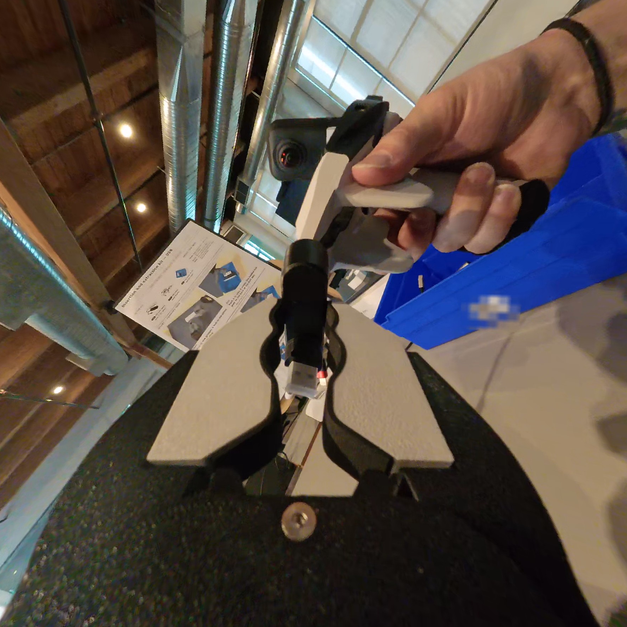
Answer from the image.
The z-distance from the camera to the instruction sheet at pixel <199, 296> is 66.7 cm.
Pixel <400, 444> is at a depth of 6.5 cm.
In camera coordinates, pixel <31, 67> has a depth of 209.9 cm.
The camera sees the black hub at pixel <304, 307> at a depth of 12.2 cm.
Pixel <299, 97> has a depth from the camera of 497.4 cm.
